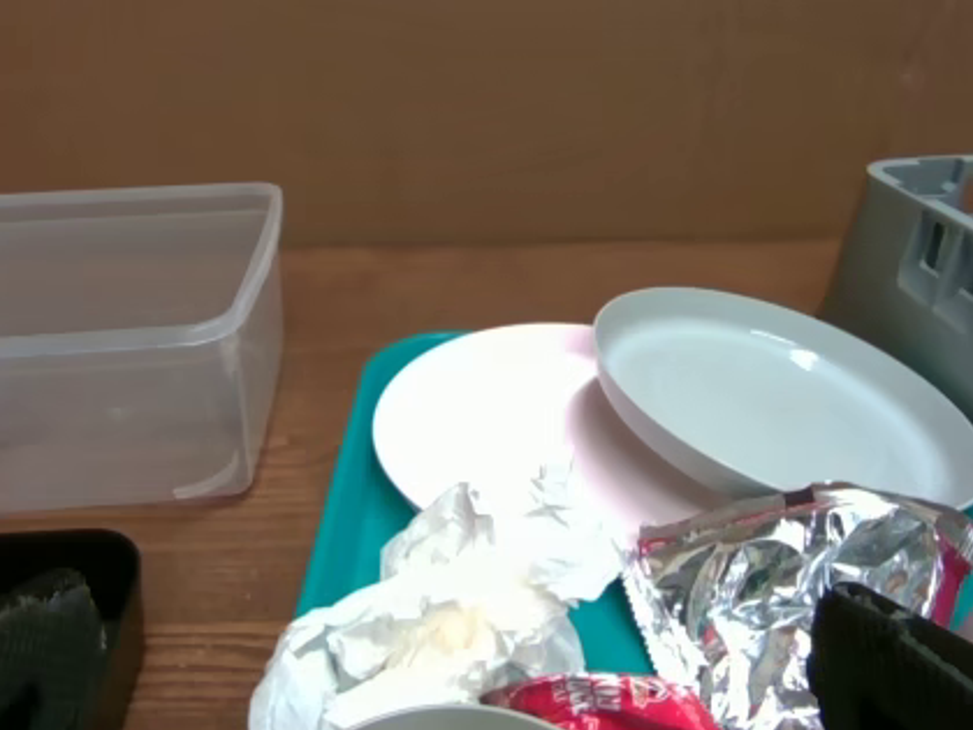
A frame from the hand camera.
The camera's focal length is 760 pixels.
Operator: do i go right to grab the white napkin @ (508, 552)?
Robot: Yes.
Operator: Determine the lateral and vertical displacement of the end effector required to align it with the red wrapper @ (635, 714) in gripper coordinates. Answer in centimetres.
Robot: 5.7 cm to the right, 13.7 cm down.
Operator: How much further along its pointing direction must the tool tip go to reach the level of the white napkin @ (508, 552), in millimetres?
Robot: 121 mm.
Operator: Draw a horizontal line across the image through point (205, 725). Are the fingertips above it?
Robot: Yes.
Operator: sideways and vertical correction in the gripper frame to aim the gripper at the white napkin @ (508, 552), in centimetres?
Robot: 1.7 cm to the right, 9.8 cm down.
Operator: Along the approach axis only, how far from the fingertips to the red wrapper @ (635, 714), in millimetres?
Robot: 91 mm.
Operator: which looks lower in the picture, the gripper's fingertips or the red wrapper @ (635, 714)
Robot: The red wrapper @ (635, 714).
